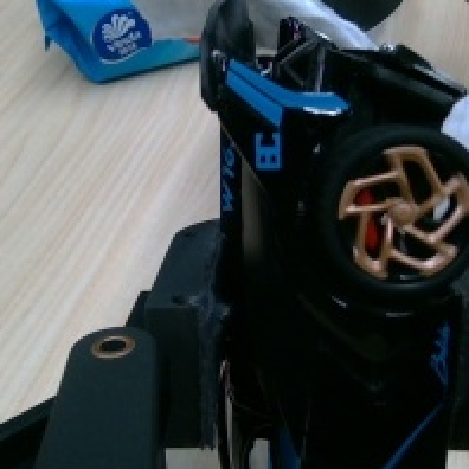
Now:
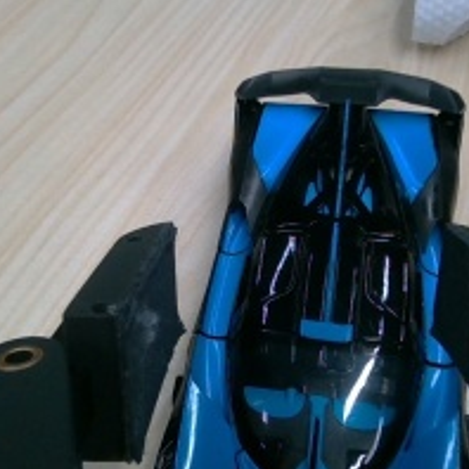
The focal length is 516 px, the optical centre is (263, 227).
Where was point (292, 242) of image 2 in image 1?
hidden
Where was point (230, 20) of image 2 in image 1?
[137, 151]
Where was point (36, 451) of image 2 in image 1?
on the gripper
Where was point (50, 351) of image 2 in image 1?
on the gripper
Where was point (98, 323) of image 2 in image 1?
on the gripper
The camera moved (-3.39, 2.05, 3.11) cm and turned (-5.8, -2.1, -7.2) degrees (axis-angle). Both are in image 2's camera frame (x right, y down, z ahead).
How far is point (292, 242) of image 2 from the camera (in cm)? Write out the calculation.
In image 1: hidden, so can't triangulate
Estimated depth ≈ 11.9 cm
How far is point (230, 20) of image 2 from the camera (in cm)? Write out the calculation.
In image 1: (137, 151)
Lens distortion: small
Without the rotation = (137, 151) rotated by (5.8, 2.1, 7.2) degrees = (168, 83)
Parallax in y = 83 - 20 = 63 px
Pixels from centre = 83 - 227 = -144 px
Depth = (focal length × move down - pixels from centre × move ahead) / parallax = (516 × 2.05 - (-144) × 3.11) / 63 = (1057.8 - (-447.84)) / 63 = 1505.64 / 63 = 23.9 cm
